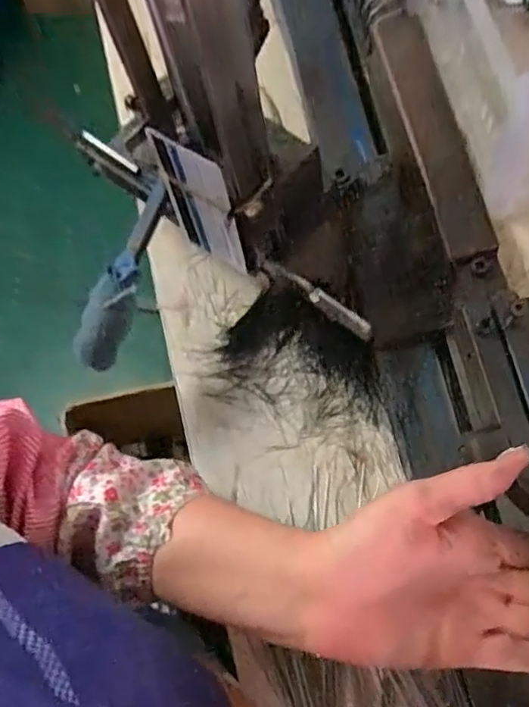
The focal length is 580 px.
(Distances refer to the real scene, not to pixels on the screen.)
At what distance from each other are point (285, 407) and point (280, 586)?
0.23 meters

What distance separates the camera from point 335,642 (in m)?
0.24

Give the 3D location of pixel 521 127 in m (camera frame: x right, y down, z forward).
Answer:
(0.196, -0.162, 0.460)

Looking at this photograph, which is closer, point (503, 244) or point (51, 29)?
point (503, 244)

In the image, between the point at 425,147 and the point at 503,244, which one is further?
the point at 503,244

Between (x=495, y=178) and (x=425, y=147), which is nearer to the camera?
(x=425, y=147)

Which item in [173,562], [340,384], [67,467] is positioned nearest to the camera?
[173,562]

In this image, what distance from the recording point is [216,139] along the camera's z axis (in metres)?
0.40

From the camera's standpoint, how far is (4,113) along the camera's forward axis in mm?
1257

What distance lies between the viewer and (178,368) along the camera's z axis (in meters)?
0.51

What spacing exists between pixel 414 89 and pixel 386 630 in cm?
31.7

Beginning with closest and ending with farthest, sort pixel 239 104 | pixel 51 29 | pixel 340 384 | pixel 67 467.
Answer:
1. pixel 67 467
2. pixel 239 104
3. pixel 340 384
4. pixel 51 29

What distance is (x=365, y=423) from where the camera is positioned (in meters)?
0.46

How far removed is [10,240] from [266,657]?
120.3 centimetres

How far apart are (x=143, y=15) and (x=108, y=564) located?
0.875ft

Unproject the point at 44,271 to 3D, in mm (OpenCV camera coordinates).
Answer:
(-448, -140, 1430)

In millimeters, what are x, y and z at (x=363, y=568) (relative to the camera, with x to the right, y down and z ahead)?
(44, 97, 242)

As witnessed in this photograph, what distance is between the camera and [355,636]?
0.24 meters

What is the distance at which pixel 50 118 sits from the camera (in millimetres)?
1269

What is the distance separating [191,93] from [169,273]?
182 millimetres

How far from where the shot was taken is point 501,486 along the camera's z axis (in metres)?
0.24

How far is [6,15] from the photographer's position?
101.6 centimetres
